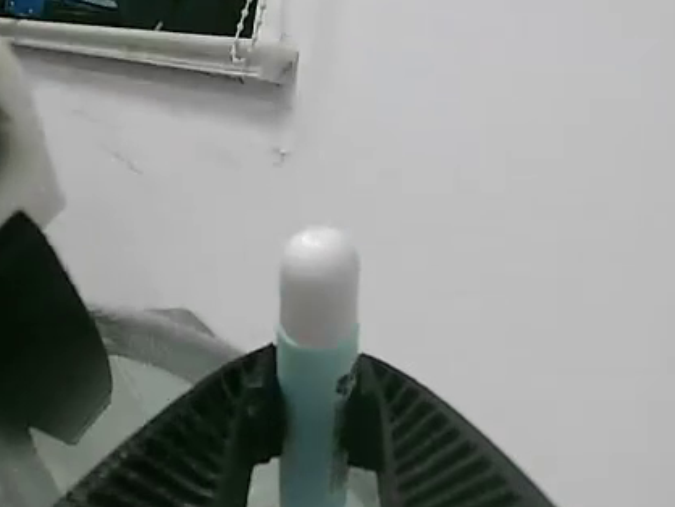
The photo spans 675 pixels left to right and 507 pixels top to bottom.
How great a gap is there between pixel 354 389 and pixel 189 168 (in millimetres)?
605

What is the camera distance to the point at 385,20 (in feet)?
1.79

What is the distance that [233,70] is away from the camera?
62.9 centimetres

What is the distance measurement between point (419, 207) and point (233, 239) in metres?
0.21

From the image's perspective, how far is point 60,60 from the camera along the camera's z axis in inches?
33.60

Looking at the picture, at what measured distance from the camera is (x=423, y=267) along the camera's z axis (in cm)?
52.4

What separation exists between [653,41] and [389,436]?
1.271ft

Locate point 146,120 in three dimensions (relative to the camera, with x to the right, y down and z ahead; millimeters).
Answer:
(-196, -137, 748)

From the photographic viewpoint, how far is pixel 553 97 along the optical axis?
1.504 ft

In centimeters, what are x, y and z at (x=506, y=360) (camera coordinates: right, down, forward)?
(11.0, 7.0, 47.5)

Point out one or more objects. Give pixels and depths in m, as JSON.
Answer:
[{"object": "blue pen", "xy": [315, 318], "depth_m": 0.118}, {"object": "white wall", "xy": [609, 123], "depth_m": 0.434}]

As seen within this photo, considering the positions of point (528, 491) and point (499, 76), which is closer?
point (528, 491)

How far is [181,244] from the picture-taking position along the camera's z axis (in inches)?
28.05

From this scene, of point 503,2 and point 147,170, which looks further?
point 147,170

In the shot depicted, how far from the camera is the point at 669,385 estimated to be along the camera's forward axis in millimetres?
404

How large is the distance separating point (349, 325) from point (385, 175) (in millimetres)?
434

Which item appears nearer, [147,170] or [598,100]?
[598,100]

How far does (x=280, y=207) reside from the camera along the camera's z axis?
0.62 metres
